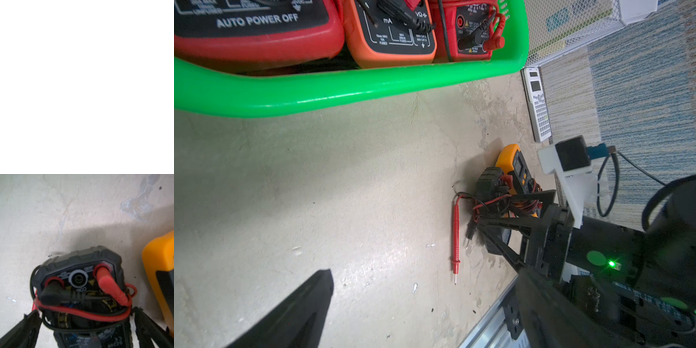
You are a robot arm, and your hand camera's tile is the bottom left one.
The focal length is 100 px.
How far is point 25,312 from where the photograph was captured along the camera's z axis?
0.137 m

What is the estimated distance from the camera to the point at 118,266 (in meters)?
0.070

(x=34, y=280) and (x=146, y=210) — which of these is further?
(x=146, y=210)

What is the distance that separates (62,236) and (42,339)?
13.8cm

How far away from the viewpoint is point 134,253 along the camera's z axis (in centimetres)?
10.5

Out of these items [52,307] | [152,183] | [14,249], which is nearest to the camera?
[52,307]

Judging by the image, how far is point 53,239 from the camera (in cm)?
11.7

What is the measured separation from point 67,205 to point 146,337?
0.461ft

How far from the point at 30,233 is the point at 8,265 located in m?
0.053

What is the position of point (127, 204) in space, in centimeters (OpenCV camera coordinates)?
(4.1, -5.4, 10.0)

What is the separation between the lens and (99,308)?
76 millimetres

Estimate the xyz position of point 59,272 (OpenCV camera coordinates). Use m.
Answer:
(-0.020, 0.007, 0.071)

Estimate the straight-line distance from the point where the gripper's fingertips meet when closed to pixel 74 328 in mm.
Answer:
19

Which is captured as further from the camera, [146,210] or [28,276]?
[28,276]

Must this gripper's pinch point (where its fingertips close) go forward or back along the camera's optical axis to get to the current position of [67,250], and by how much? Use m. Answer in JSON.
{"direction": "forward", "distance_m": 0.021}

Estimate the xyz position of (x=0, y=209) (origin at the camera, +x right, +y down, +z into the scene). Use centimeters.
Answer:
(-10.9, -6.0, 12.2)

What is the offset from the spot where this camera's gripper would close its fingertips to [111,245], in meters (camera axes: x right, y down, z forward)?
(0.027, -0.066, 0.012)

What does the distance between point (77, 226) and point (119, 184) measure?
5.7cm

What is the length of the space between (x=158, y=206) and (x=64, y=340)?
145mm

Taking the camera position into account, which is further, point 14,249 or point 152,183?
point 14,249

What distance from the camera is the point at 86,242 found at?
4.38 inches

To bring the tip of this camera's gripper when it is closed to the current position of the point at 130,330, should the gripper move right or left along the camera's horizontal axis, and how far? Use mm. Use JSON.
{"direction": "right", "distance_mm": 38}

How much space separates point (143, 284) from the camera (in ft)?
0.356

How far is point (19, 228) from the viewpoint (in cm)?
12.1

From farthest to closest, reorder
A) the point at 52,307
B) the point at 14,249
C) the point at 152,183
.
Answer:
the point at 14,249, the point at 152,183, the point at 52,307

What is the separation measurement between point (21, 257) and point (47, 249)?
1.53 inches

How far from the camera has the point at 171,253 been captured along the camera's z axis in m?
0.064
